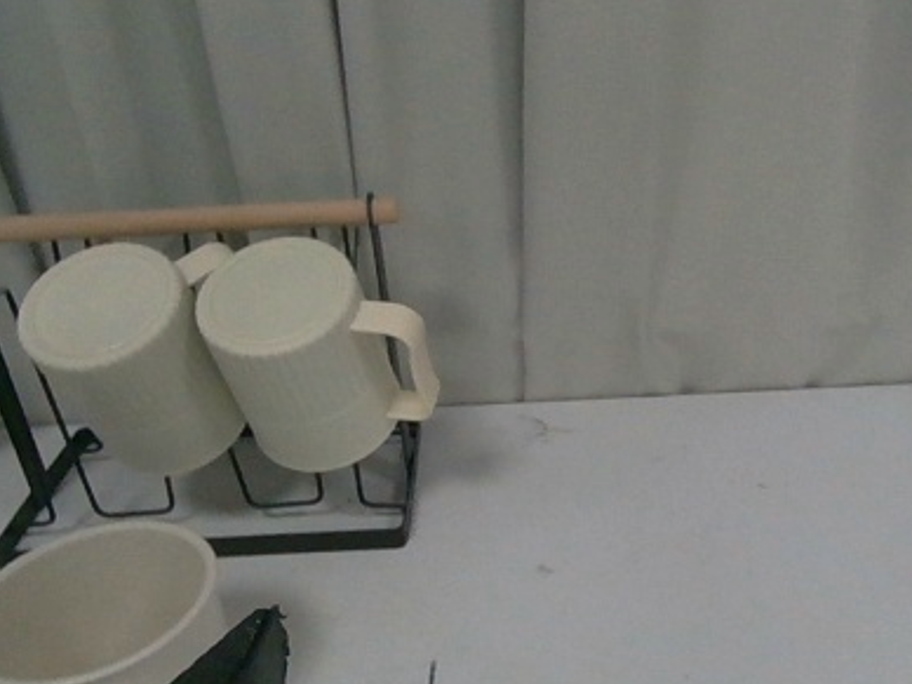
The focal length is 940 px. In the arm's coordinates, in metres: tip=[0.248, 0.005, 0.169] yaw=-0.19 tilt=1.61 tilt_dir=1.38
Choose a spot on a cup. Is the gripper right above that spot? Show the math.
Cup: pixel (109, 332)
Where the gripper would land: below the picture
Error right in the picture ≈ -0.213 m
Error up in the picture ≈ 0.306 m
Picture right, in the arm's axes = (cos(yaw), sin(yaw)) = (cos(-0.19), sin(-0.19)) = (0.982, -0.189)
Picture up, in the arm's axes = (-sin(yaw), cos(yaw)) = (0.189, 0.982)
Move = error right * picture right + error up * picture up = -0.213 * (0.982, -0.189) + 0.306 * (0.189, 0.982) = (-0.151, 0.341) m
Goal = tip + move = (0.248, 0.005) + (-0.151, 0.341) = (0.097, 0.346) m
Distance to move = sqrt((-0.151)^2 + 0.341^2) = 0.373 m
Lined up (within 0.02 m)? 0.373 >= 0.02, so no
